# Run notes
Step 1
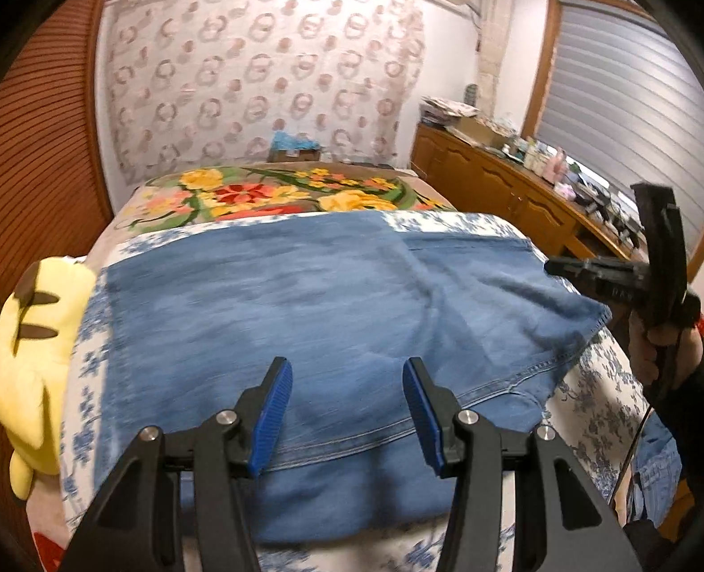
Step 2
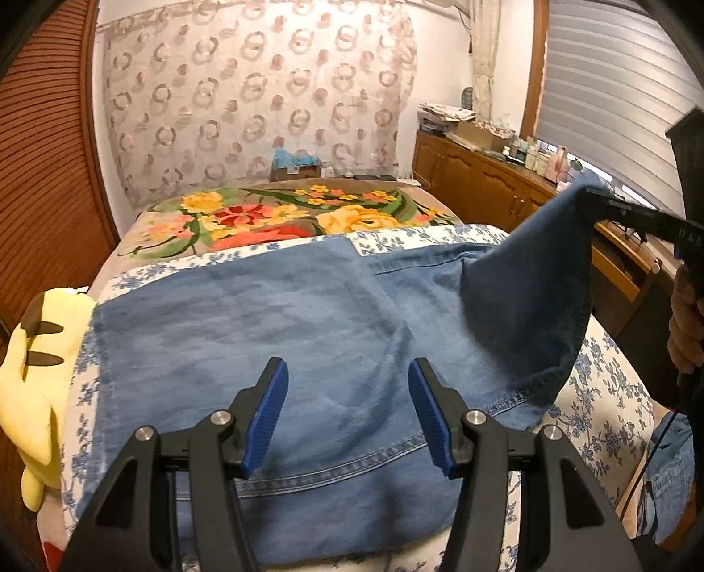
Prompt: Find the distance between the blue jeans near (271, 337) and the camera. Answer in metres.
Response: ~0.211 m

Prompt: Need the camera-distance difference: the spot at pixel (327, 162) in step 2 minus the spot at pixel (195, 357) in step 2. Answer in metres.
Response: ~1.715 m

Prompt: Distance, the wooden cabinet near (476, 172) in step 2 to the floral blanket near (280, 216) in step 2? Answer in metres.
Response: ~1.248 m

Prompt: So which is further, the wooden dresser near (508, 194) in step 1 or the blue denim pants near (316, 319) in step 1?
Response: the wooden dresser

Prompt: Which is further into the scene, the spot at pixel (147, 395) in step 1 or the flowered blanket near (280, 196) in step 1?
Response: the flowered blanket near (280, 196) in step 1

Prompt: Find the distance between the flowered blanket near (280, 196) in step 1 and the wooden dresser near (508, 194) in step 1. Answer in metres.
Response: ~1.218 m

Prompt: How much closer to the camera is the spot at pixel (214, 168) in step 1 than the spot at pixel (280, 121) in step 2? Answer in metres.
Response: 0.509 m

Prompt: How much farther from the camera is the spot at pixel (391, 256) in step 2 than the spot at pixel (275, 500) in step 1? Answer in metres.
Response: 0.232 m

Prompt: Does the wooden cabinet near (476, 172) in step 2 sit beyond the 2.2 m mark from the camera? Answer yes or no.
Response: no

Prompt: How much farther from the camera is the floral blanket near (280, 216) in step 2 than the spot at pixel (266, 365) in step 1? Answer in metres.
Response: 0.846 m

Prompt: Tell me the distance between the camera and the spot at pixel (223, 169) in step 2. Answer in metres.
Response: ~1.669 m

